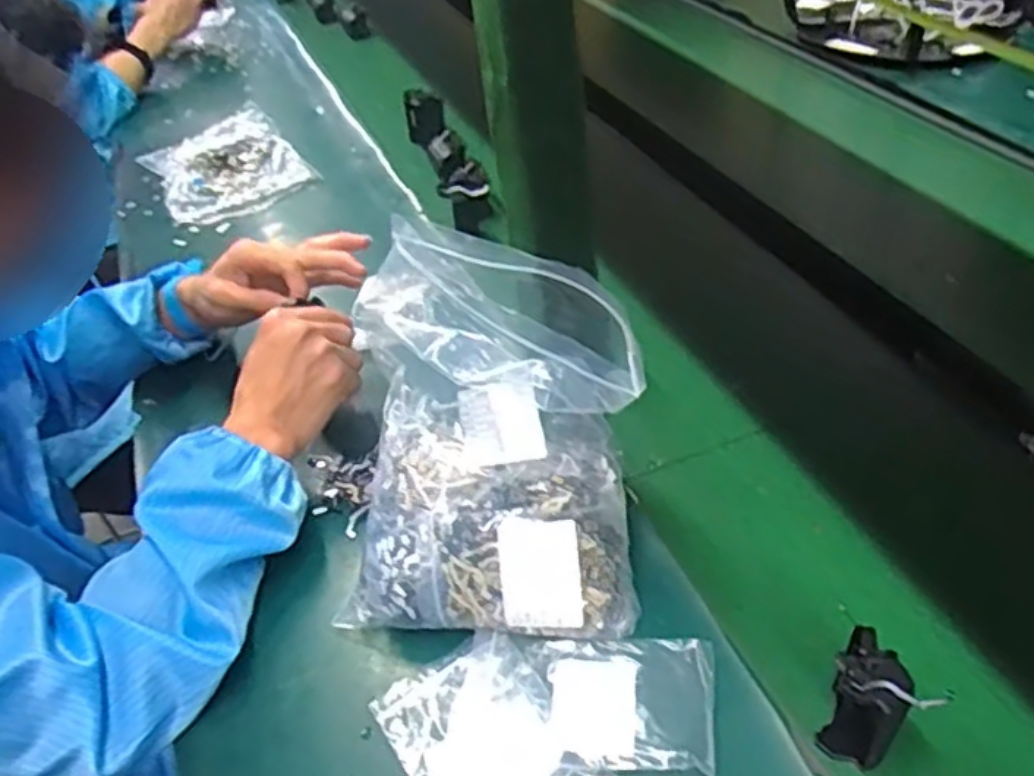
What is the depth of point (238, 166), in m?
1.18
